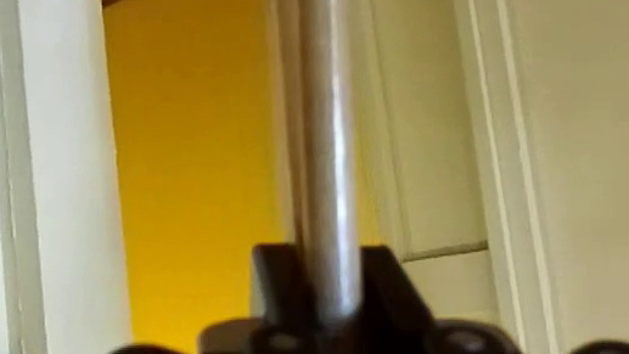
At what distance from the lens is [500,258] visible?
1.293 m

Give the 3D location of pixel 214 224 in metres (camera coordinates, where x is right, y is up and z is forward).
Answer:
(-0.298, -0.141, 2.627)

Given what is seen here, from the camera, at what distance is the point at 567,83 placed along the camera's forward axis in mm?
1277

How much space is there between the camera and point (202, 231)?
265.4 centimetres

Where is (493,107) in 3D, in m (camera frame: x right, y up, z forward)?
(0.243, 0.096, 1.310)

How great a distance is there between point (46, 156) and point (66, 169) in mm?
18

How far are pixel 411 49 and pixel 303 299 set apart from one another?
129.6 centimetres

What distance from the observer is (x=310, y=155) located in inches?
5.74

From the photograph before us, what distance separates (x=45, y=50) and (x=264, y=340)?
0.473 m

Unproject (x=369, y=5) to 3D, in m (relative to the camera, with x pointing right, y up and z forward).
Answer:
(0.082, 0.273, 1.458)

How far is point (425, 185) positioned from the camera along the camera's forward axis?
4.563 ft

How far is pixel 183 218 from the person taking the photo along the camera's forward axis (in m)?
2.695

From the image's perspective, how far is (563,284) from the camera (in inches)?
49.85

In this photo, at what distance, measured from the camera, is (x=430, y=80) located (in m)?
1.395

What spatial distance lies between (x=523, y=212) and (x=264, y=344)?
1198 mm

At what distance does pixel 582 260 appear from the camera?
49.48 inches

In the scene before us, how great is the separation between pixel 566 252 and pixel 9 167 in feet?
2.952
